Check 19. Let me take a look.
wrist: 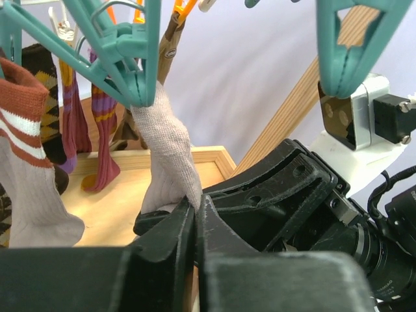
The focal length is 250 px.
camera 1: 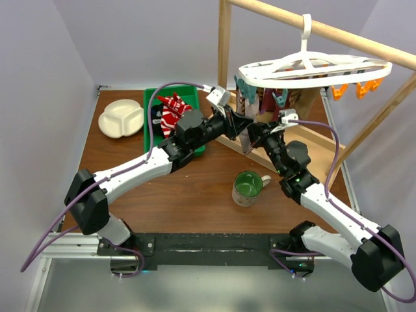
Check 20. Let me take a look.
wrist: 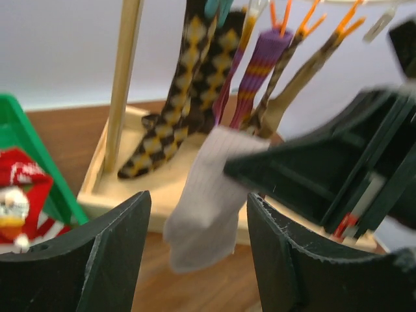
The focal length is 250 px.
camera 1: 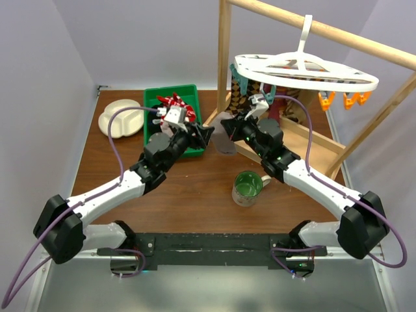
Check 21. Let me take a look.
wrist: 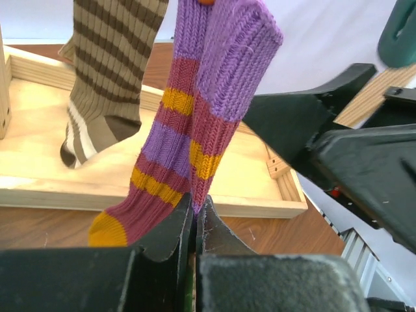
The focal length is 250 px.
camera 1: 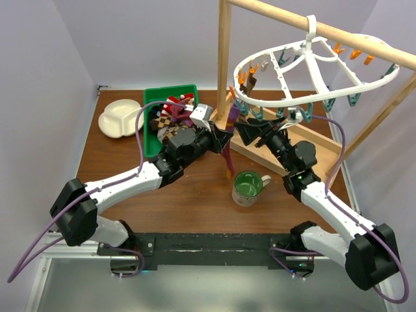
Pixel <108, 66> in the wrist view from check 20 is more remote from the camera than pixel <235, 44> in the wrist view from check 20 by 22.7 cm.
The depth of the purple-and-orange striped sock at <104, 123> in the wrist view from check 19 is 39.7 cm.
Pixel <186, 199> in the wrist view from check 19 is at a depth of 13.1 cm.
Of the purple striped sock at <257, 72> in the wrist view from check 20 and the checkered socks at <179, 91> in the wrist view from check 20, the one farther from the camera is the purple striped sock.
